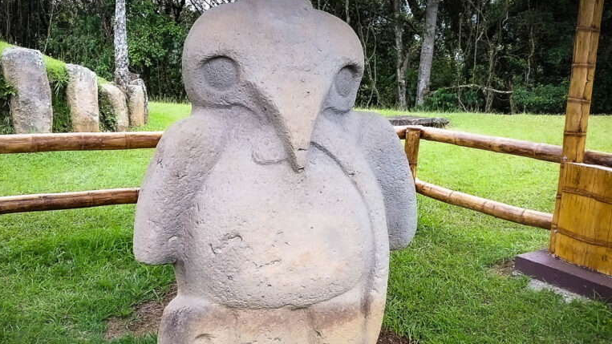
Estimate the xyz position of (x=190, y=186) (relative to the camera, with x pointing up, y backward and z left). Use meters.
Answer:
(-0.05, -1.97, 0.43)

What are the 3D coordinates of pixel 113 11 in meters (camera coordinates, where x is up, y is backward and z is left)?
(3.95, -13.18, 4.75)

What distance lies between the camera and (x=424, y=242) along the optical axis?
4486 mm

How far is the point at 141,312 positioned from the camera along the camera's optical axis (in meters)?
3.23

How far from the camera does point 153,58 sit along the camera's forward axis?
12.9 metres

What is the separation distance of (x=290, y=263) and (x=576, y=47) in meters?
2.78

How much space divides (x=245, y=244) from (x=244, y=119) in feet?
1.54

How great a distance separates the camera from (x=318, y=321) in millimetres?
2101

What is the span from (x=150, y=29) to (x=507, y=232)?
10.3m

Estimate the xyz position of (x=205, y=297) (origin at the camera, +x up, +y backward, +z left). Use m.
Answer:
(-0.47, -1.98, 0.37)

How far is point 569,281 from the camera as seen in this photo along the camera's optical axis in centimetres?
369

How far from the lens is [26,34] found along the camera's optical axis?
528 inches

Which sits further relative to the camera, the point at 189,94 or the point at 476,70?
the point at 476,70

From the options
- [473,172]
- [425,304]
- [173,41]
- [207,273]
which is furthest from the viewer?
[173,41]

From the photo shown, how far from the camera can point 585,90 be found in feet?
12.2

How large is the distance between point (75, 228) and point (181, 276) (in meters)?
2.81

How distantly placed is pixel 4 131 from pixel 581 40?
20.5 feet

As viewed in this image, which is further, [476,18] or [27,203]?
[476,18]

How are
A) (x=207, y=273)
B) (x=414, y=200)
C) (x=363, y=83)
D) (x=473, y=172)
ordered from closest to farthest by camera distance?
1. (x=207, y=273)
2. (x=414, y=200)
3. (x=473, y=172)
4. (x=363, y=83)

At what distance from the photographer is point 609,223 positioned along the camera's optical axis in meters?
3.57

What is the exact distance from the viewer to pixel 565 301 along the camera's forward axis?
11.7 ft

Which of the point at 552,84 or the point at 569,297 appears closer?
the point at 569,297

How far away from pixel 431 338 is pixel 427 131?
2420mm
